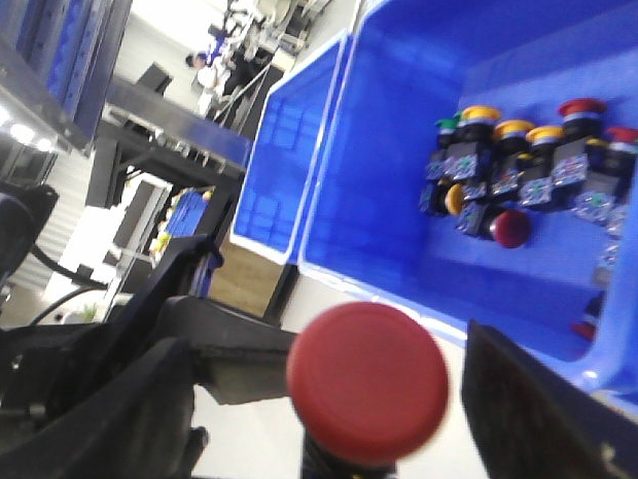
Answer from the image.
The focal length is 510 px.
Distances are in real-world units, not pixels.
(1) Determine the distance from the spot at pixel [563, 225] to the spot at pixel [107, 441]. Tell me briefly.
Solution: 46.7 centimeters
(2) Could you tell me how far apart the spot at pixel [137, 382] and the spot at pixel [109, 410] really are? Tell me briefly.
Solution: ~0.9 centimeters
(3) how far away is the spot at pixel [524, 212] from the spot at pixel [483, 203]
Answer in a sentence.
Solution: I'd say 4.6 centimeters.
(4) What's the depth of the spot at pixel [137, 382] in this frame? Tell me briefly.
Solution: About 9.1 centimeters.
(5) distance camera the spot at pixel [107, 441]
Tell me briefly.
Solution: Maybe 7.6 centimeters.
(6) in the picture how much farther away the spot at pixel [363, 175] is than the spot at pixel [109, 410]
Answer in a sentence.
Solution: The spot at pixel [363, 175] is farther by 53.3 centimeters.
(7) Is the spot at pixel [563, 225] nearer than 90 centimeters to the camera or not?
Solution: Yes
